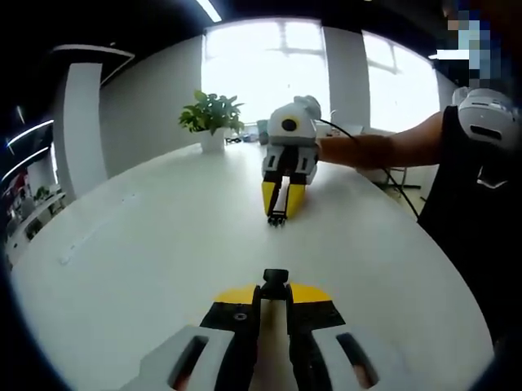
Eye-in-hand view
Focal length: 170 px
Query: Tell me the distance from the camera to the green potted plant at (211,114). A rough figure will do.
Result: 741 mm
